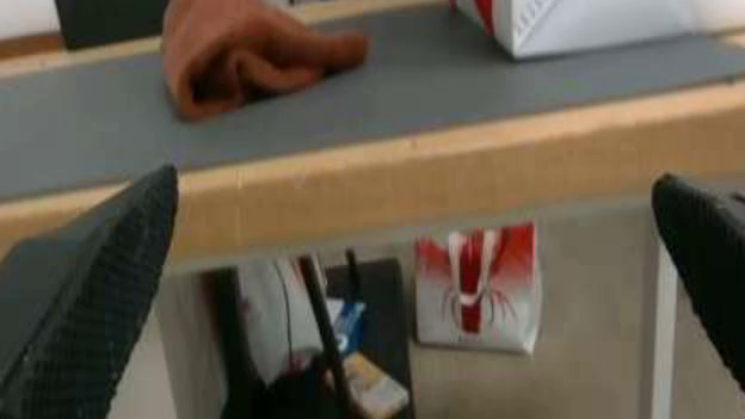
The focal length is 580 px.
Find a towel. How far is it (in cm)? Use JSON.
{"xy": [233, 50], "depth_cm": 35.7}
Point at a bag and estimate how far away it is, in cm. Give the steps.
Pixel: (476, 277)
Opposite edges: (416, 288), (541, 288)
Apparent span = 541 - 416 = 125 px
Actual span ~ 29.9 cm
Depth = focal length * actual span / apparent span = 580 * 29.9 / 125 = 138.7 cm
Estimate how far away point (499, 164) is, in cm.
26.0
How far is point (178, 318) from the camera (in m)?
1.027
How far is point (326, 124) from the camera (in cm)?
30.2
